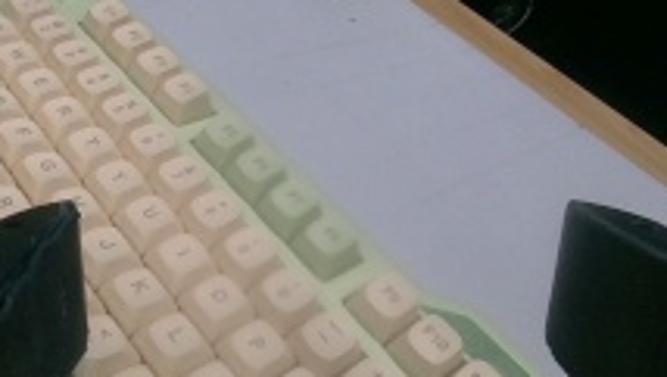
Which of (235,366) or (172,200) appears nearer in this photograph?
(235,366)

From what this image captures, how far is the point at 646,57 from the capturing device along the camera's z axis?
1734 mm

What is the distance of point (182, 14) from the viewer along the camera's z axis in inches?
14.95

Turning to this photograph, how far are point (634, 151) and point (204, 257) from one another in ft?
1.136

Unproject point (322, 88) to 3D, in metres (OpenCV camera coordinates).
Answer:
(-0.007, -0.053, 0.370)

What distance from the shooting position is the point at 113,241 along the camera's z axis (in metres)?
0.201

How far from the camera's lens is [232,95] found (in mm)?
337

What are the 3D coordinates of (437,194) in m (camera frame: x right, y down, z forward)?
(0.049, 0.003, 0.333)

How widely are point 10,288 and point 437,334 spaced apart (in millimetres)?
155

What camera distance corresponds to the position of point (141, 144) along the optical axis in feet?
0.765

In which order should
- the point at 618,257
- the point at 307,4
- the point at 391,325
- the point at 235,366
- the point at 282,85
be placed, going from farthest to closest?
the point at 307,4 > the point at 282,85 > the point at 391,325 > the point at 235,366 > the point at 618,257

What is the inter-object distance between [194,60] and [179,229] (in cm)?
15.8

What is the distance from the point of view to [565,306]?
0.323ft

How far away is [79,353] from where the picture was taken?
0.091 meters

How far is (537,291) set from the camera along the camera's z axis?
0.998 feet

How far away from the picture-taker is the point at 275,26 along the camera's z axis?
1.333ft

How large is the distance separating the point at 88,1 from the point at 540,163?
25.0 centimetres

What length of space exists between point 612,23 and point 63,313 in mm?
1922

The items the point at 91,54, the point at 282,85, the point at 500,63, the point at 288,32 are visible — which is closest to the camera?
the point at 91,54

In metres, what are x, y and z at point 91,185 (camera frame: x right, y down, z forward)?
(-0.081, -0.001, 0.219)

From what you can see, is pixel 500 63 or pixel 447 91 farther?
pixel 500 63
